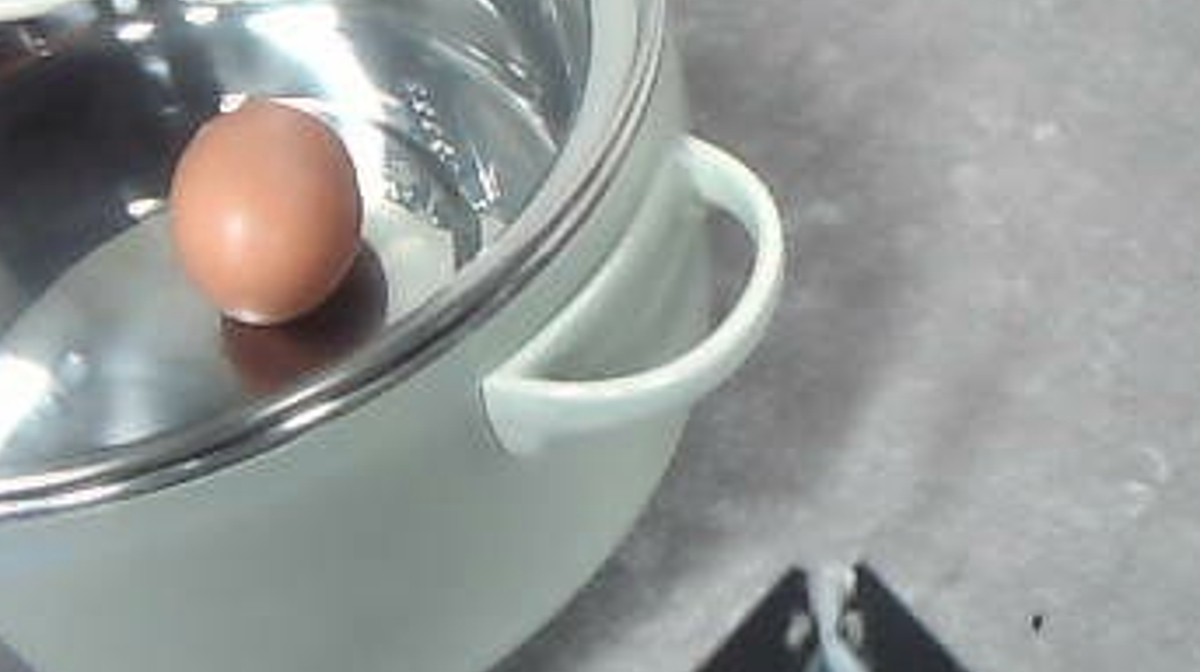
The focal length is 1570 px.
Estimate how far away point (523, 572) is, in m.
0.34
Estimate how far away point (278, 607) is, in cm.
29.2
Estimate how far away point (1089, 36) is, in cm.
51.8
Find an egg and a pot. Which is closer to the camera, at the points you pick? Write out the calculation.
Egg: pixel (271, 211), depth ≈ 36.0 cm
Pot: pixel (211, 519), depth ≈ 26.7 cm
Depths: 26.7 < 36.0
Closer: pot
